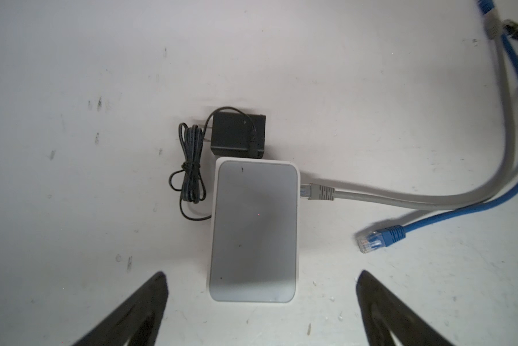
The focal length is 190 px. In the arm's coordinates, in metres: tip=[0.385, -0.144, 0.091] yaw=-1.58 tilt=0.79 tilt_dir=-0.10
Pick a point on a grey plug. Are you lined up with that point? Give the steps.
Grey plug: pixel (317, 192)
Where the gripper would land if lowered vertically: (252, 266)
Error right in the picture ≈ 0.061 m
Error up in the picture ≈ 0.056 m
Picture right, in the arm's axes = (cos(yaw), sin(yaw)) = (cos(-1.58), sin(-1.58)) = (-0.009, -1.000)
Picture up, in the arm's axes = (-sin(yaw), cos(yaw)) = (1.000, -0.009)
Move = error right × picture right + error up × picture up = 0.061 × (-0.009, -1.000) + 0.056 × (1.000, -0.009) = (0.055, -0.062) m
Target = tip + move = (0.385, -0.144) + (0.055, -0.062) = (0.440, -0.206) m
Distance to move = √(0.055² + (-0.062)²) = 0.083 m
Lined up (within 0.02 m)? 0.083 ≥ 0.02, so no
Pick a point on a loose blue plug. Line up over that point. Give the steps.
Loose blue plug: pixel (374, 237)
Where the gripper would land if lowered vertically: (252, 266)
Error right in the picture ≈ 0.113 m
Error up in the picture ≈ 0.017 m
Picture right, in the arm's axes = (cos(yaw), sin(yaw)) = (cos(-1.58), sin(-1.58)) = (-0.009, -1.000)
Picture up, in the arm's axes = (-sin(yaw), cos(yaw)) = (1.000, -0.009)
Move = error right × picture right + error up × picture up = 0.113 × (-0.009, -1.000) + 0.017 × (1.000, -0.009) = (0.016, -0.113) m
Target = tip + move = (0.385, -0.144) + (0.016, -0.113) = (0.401, -0.257) m
Distance to move = √(0.016² + (-0.113)²) = 0.114 m
Lined up before the move (within 0.02 m)? 0.114 ≥ 0.02, so no
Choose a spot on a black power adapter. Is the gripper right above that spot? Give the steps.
Black power adapter: pixel (238, 136)
Where the gripper would land if lowered vertically: (252, 266)
Error right in the picture ≈ -0.014 m
Error up in the picture ≈ 0.100 m
Picture right, in the arm's axes = (cos(yaw), sin(yaw)) = (cos(-1.58), sin(-1.58)) = (-0.009, -1.000)
Picture up, in the arm's axes = (-sin(yaw), cos(yaw)) = (1.000, -0.009)
Move = error right × picture right + error up × picture up = -0.014 × (-0.009, -1.000) + 0.100 × (1.000, -0.009) = (0.100, 0.013) m
Target = tip + move = (0.385, -0.144) + (0.100, 0.013) = (0.485, -0.131) m
Distance to move = √(0.100² + 0.013²) = 0.101 m
Lined up (within 0.02 m)? 0.101 ≥ 0.02, so no
